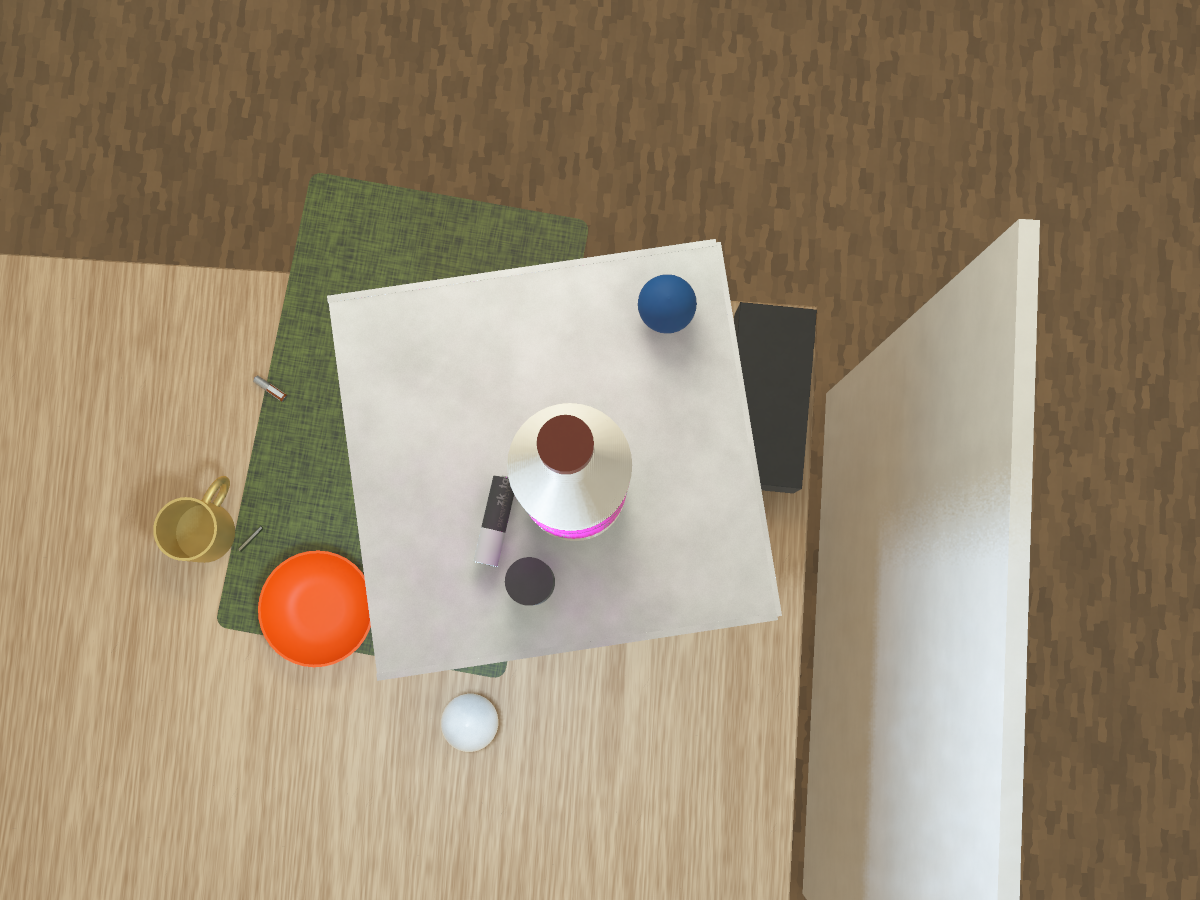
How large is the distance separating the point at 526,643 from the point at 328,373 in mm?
752

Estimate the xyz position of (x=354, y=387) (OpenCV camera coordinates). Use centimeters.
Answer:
(-18.4, -4.7, 101.0)

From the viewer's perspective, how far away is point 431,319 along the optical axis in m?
1.016

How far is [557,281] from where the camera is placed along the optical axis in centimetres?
102.0

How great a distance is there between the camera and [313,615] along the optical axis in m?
1.610

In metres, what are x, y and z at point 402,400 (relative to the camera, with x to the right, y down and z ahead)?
(-0.148, -0.037, 1.009)

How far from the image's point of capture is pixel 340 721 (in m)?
1.602

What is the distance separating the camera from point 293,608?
1.611 metres

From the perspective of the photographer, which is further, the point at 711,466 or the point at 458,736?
the point at 458,736

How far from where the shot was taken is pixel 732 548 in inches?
39.28

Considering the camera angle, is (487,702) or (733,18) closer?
(487,702)

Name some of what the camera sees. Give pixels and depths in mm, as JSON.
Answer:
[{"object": "battery", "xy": [270, 388], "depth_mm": 1634}, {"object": "bowl", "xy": [314, 609], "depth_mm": 1611}]

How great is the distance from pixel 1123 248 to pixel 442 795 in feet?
5.176

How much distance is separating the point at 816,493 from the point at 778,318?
81.5cm

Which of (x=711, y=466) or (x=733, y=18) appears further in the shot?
(x=733, y=18)

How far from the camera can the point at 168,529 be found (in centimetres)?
159.2

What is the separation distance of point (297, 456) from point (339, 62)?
1072mm

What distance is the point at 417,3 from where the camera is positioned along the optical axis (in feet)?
8.025
